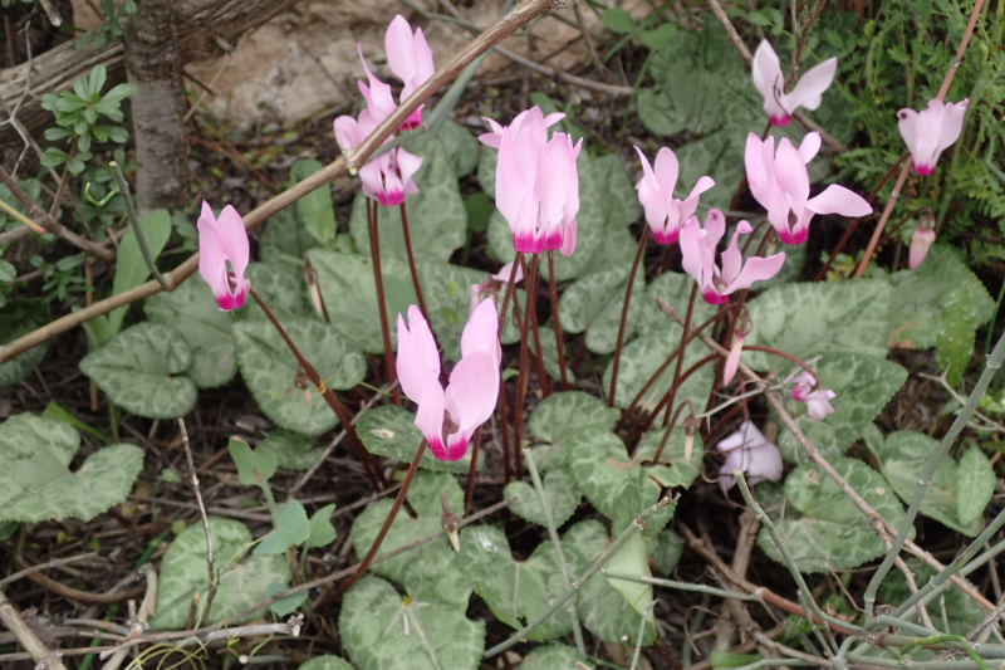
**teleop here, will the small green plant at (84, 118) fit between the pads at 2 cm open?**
Nope

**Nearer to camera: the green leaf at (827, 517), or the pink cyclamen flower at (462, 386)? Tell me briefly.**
The pink cyclamen flower is in front.

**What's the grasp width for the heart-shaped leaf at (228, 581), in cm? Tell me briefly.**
About 4.1 cm across.

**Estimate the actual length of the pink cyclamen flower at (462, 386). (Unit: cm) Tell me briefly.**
It measures roughly 3.9 cm.

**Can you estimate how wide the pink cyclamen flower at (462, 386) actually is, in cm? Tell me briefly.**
About 2.4 cm across.

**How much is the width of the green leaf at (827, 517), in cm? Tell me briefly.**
Best guess: 4.6 cm.

